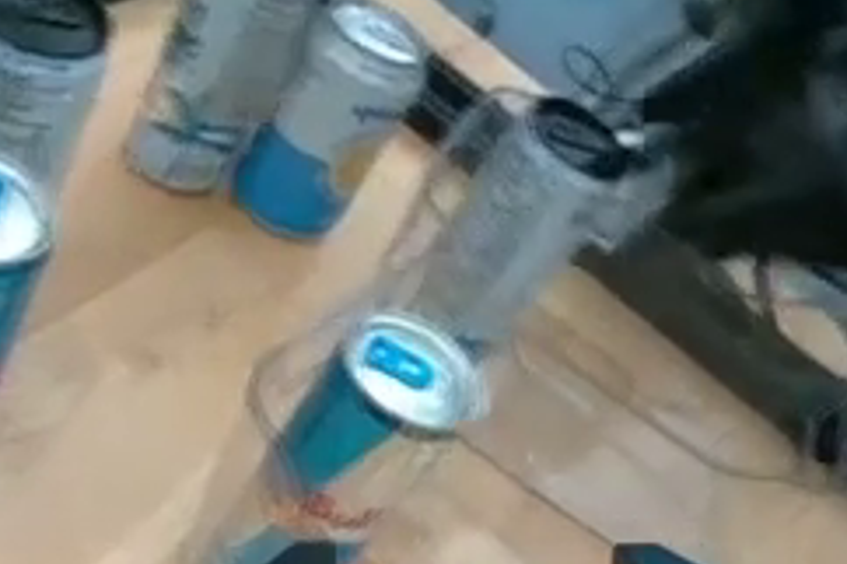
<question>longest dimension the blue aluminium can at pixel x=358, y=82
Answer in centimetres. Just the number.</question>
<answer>13.0</answer>
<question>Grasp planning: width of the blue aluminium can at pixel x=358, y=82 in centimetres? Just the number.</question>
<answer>5.3</answer>
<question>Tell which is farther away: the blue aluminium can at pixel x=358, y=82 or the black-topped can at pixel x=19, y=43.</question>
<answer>blue aluminium can</answer>
